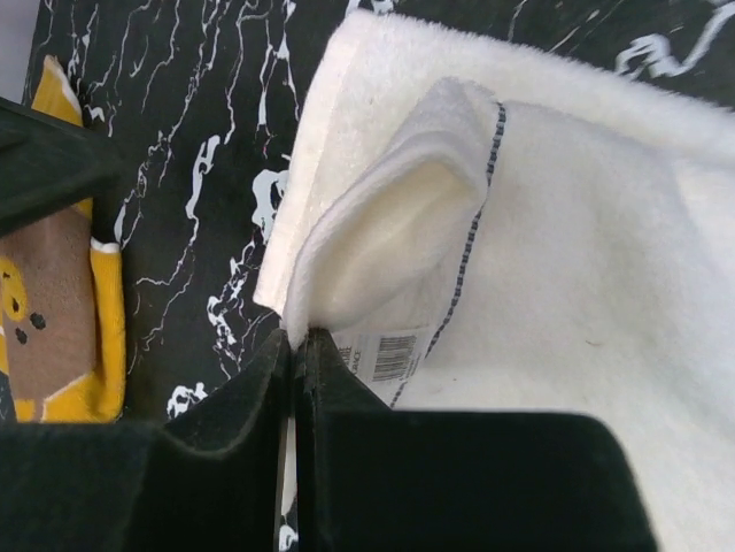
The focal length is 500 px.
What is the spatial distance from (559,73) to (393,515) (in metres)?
0.19

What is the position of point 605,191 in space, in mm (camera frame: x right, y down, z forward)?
(81, -29, 178)

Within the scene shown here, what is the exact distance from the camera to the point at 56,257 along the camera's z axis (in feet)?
1.02

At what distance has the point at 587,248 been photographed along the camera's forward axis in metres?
0.18

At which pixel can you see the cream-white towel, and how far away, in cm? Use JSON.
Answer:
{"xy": [583, 265], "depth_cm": 18.6}

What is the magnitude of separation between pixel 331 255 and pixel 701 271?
0.12m

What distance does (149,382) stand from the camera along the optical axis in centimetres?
32.5

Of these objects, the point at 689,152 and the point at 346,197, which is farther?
the point at 689,152

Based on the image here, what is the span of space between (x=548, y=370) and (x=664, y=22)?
0.422ft

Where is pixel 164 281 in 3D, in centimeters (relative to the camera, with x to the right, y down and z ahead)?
(-13.0, 0.3, 30.8)

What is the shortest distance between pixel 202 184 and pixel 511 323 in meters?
0.19

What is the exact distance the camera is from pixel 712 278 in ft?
0.55

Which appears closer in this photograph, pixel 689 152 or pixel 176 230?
pixel 689 152

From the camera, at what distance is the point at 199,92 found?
279mm

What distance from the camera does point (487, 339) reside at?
20.6 centimetres

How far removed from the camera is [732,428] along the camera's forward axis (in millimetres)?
170

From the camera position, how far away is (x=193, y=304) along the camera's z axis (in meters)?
0.30

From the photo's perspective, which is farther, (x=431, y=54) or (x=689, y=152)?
(x=431, y=54)
